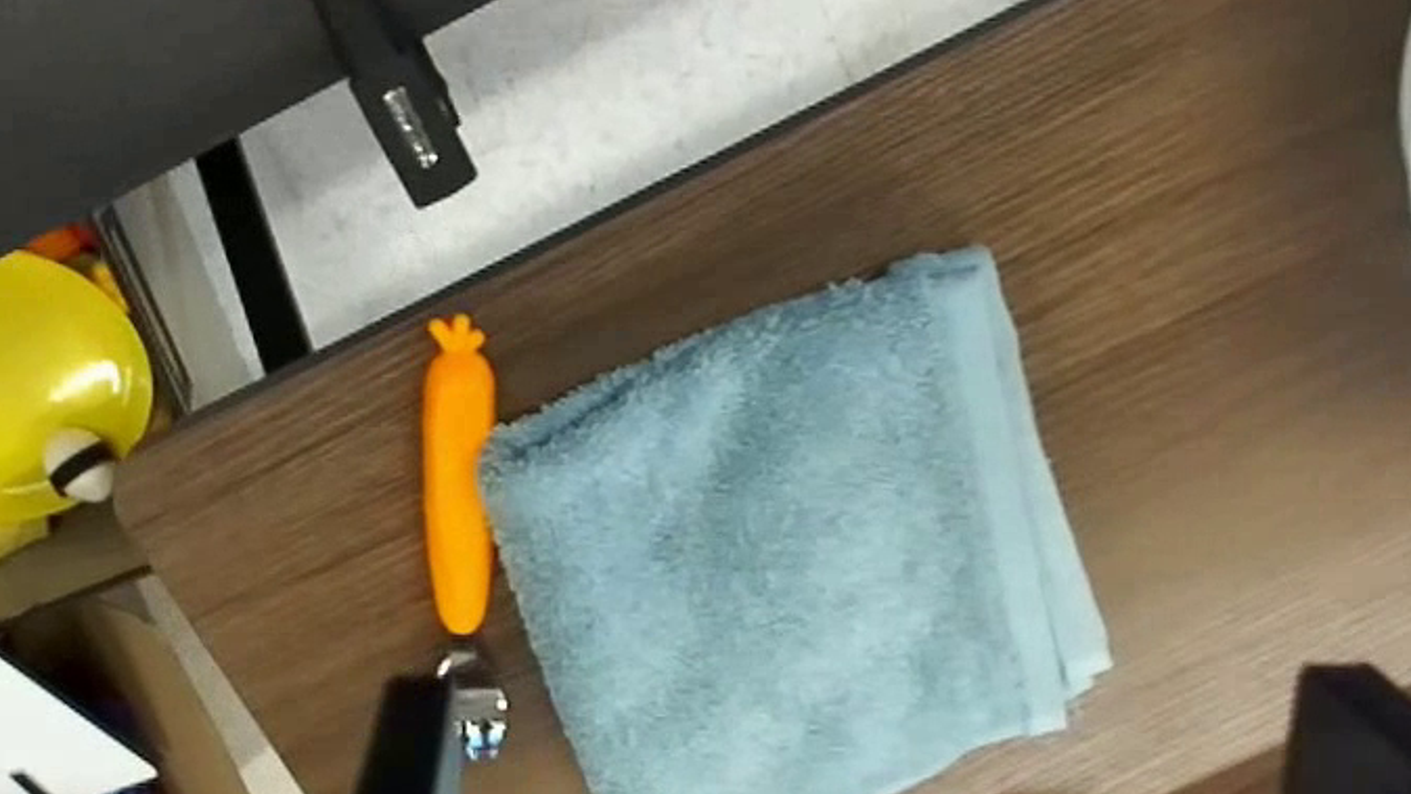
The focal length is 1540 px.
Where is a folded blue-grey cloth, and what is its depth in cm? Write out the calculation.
Location: (781, 572)
Edge pixels: (541, 672), (1052, 467)
Apparent span = √((1052 - 541)² + (672 - 467)²) = 551 px
Real span ≈ 16.4 cm
Depth = focal length × real span / apparent span = 1540 × 16.4 / 551 = 45.8 cm
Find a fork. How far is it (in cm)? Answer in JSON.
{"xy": [459, 489], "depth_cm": 43.8}
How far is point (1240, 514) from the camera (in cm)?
51.5
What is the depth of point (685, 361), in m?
0.43
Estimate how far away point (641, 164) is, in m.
1.12
